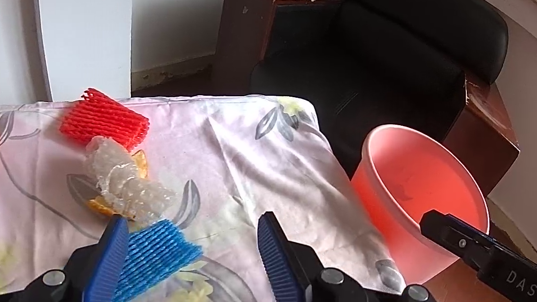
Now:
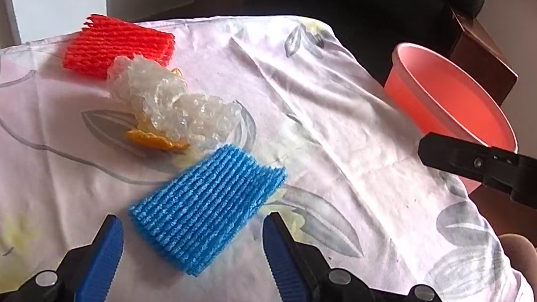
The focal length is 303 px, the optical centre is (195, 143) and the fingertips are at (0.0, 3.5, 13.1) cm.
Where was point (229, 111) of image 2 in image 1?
[162, 197]
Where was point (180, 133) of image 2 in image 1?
[124, 208]
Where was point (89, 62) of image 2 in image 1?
[79, 133]
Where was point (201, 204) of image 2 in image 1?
[129, 263]
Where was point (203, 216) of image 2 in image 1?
[127, 272]
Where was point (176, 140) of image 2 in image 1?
[120, 213]
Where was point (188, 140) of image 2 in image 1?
[130, 214]
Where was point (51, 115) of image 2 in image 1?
[44, 172]
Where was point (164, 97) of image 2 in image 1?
[116, 179]
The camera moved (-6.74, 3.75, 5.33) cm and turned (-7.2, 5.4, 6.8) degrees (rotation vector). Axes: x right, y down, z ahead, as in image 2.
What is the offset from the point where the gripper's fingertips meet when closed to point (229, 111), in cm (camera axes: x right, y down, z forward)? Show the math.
Same point in image 1: (162, 197)
Lens distortion: small
With the camera's turn undone = (162, 197) rotated by (7.2, -5.4, -6.8) degrees = (138, 164)
Shift in x = 138 - 229 = -91 px
Pixels from centre = 138 - 195 = -57 px
Depth = (focal length * move right - pixels from centre * move ahead) / shift = (303 * (-6.74) - (-57) * 5.33) / (-91) = (-2042.22 - (-303.81)) / (-91) = -1738.41 / (-91) = 19.1 cm
Right of the camera = (x - centre x) * depth / focal length = (229 - 195) * 19.1 / 303 = 2.1 cm
Down from the camera = (y - centre y) * depth / focal length = (111 - 143) * 19.1 / 303 = -2.0 cm
Offset = (right, down, depth) - fingertips = (2.1, -2.0, 19.1) - (0.0, 3.5, 13.1) = (2.1, -5.5, 6.0) cm
Between the fingers? no
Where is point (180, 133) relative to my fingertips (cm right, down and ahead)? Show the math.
Same point in image 1: (124, 208)
Lens distortion: small
With the camera's turn undone = (124, 208) rotated by (7.2, -5.4, -6.8) degrees = (101, 180)
Shift in x = 101 - 180 = -79 px
Pixels from centre = 101 - 195 = -94 px
Depth = (focal length * move right - pixels from centre * move ahead) / shift = (303 * (-6.74) - (-94) * 5.33) / (-79) = (-2042.22 - (-501.02)) / (-79) = -1541.2 / (-79) = 19.5 cm
Right of the camera = (x - centre x) * depth / focal length = (180 - 195) * 19.5 / 303 = -1.0 cm
Down from the camera = (y - centre y) * depth / focal length = (133 - 143) * 19.5 / 303 = -0.6 cm
Offset = (right, down, depth) - fingertips = (-1.0, -0.6, 19.5) - (0.0, 3.5, 13.1) = (-1.0, -4.1, 6.4) cm
Between the fingers? no
